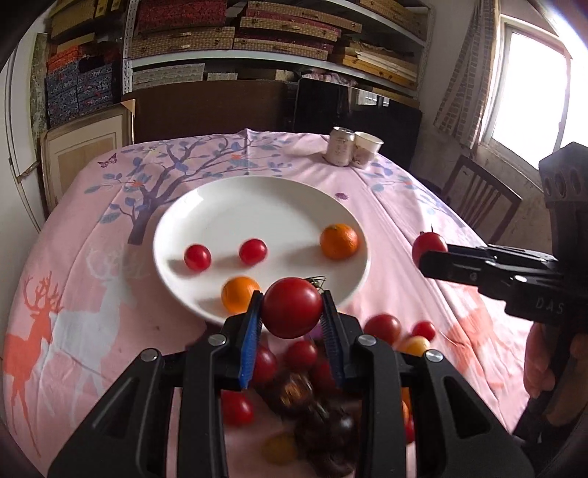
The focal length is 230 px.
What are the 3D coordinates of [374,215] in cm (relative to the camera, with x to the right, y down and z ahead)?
(15.2, -4.9, 39.0)

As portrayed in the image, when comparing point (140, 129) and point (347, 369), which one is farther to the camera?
point (140, 129)

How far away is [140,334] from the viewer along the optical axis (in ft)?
0.567

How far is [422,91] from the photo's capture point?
122.8 cm

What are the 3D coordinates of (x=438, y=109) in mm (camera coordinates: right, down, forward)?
(1064, -957, 1153)

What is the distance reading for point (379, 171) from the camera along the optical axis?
546 millimetres

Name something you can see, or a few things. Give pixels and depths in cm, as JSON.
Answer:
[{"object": "wooden chair", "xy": [481, 200], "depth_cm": 70.4}, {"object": "red tomato", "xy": [292, 307], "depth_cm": 10.1}, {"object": "white plate", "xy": [257, 199], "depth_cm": 34.6}, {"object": "drink can", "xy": [340, 145], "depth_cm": 50.3}, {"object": "paper cup", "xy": [368, 148], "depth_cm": 50.6}]

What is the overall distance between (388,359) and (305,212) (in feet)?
0.944

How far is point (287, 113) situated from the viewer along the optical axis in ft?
3.679

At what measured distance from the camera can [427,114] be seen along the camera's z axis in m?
1.258

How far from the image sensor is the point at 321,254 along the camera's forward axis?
285 millimetres

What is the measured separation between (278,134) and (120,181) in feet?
1.534

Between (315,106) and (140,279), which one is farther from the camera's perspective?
(315,106)

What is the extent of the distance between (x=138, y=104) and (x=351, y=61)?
1196mm

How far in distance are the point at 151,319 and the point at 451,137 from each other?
1766 millimetres

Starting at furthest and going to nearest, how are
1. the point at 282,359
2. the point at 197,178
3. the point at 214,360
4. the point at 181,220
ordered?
1. the point at 197,178
2. the point at 181,220
3. the point at 282,359
4. the point at 214,360

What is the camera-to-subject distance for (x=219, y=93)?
93.8 cm

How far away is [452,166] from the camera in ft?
3.985
